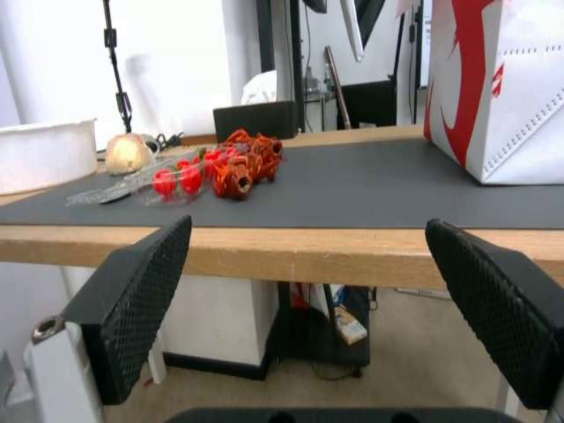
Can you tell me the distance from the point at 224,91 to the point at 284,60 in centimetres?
46.7

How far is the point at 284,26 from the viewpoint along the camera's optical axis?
126.5cm

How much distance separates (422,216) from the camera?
239 millimetres

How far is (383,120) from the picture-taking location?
8.656 feet

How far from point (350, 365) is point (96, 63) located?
51.05 inches

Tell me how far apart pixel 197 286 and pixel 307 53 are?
6.748 ft

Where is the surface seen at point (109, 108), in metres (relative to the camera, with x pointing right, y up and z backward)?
(-0.659, 0.291, -1.076)

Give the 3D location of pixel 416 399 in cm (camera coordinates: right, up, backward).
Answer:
(49.3, -52.5, -104.9)

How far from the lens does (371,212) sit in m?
0.261

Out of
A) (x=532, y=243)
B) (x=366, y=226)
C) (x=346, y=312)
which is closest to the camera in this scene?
(x=532, y=243)

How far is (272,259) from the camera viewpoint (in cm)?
22.1

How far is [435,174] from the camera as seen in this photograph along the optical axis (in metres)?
0.340

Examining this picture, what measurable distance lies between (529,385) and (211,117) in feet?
3.069

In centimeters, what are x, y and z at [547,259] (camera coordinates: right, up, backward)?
(15.5, -2.2, -16.6)

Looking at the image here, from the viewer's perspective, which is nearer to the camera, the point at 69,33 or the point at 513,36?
the point at 513,36

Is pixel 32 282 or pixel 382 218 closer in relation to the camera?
pixel 382 218

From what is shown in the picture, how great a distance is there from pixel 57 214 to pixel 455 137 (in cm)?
52.0

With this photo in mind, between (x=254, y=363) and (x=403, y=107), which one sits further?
(x=403, y=107)

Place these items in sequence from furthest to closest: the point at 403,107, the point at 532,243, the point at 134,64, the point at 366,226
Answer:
the point at 403,107, the point at 134,64, the point at 366,226, the point at 532,243

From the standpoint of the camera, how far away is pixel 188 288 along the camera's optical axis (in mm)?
1207

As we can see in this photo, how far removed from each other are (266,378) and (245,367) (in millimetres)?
96

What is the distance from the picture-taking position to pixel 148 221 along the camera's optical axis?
310 mm

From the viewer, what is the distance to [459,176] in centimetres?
32.4
